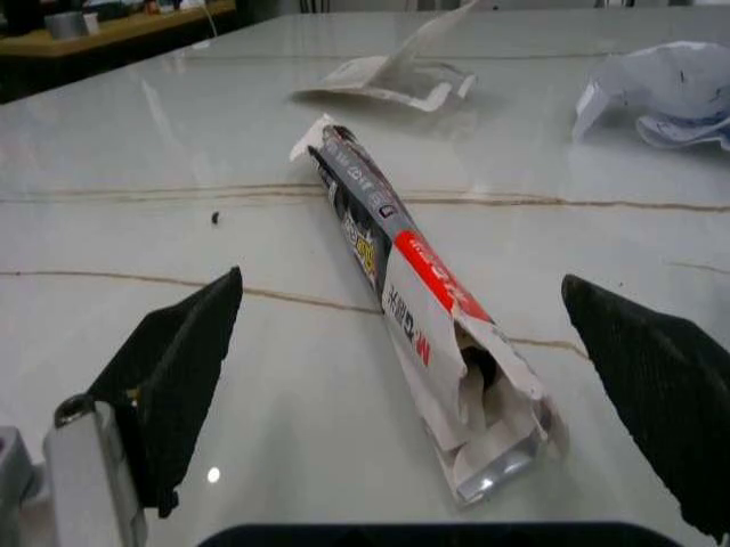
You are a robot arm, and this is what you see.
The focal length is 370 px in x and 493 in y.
[request] Roughly how far is the point at (550, 326) from the long torn wrapper @ (412, 285) in the actual scene? Reply in plain English.
[reply] The vector from the point at (550, 326) to the long torn wrapper @ (412, 285) has a length of 0.057 m.
[request] How far is the long torn wrapper @ (412, 285) from me, looking through this camera? Reply in plain English.
[reply] The estimated depth of the long torn wrapper @ (412, 285) from the camera is 0.115 m.
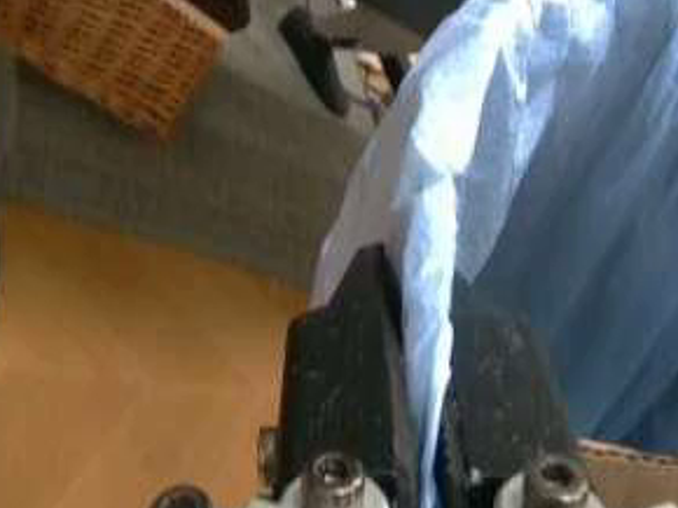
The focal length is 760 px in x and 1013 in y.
[request] Roughly how far is the point at (66, 176) from the point at (508, 125) in the actual scene? Reply in plain English.
[reply] The vector from the point at (66, 176) to the point at (508, 125) has a length of 1.016 m.
[request] How far is the point at (508, 125) from me, looking through this camera? Reply in plain English.
[reply] The estimated depth of the point at (508, 125) from the camera is 0.146 m.
